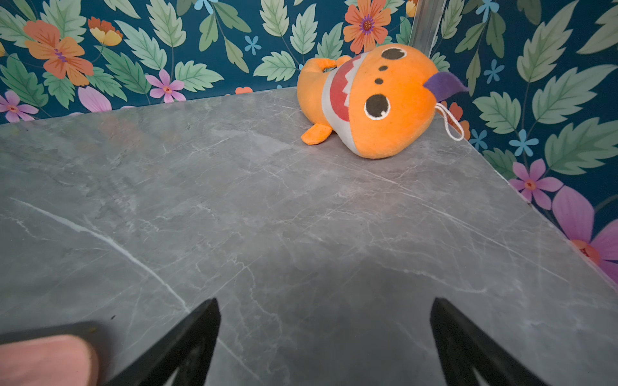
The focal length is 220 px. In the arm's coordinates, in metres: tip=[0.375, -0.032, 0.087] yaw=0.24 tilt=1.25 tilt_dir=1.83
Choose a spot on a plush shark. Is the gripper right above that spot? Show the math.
Plush shark: pixel (374, 100)
Spot straight below the gripper: (323, 350)
Offset right in the image ≈ 0.052 m
Offset up in the image ≈ 0.171 m
Image right, in the arm's axes = (cos(yaw), sin(yaw)) = (cos(0.24), sin(0.24)) = (0.971, 0.238)
Image up, in the arm's axes = (-sin(yaw), cos(yaw)) = (-0.238, 0.971)
Move = offset right × image right + offset up × image up = 0.052 × (0.971, 0.238) + 0.171 × (-0.238, 0.971) = (0.010, 0.178) m
New position = tip + move = (0.375, -0.032) + (0.010, 0.178) = (0.385, 0.146) m
Distance to move = √(0.010² + 0.178²) = 0.178 m
Lined up (within 0.02 m)? 0.178 ≥ 0.02, so no
